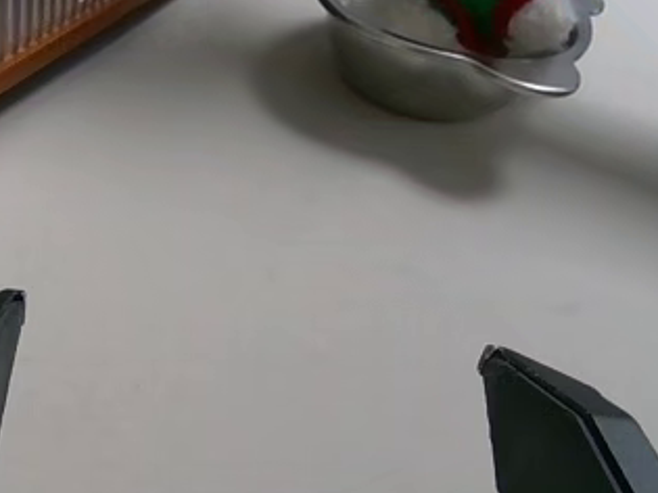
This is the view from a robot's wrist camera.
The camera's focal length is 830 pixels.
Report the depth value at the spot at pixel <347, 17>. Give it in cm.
36.7
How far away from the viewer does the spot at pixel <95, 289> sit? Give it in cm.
26.5
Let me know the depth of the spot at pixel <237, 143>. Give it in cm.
35.0
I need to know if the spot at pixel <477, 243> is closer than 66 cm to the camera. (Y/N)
Y
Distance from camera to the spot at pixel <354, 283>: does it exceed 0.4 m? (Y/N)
N
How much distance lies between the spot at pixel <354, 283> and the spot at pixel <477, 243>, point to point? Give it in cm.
6.1
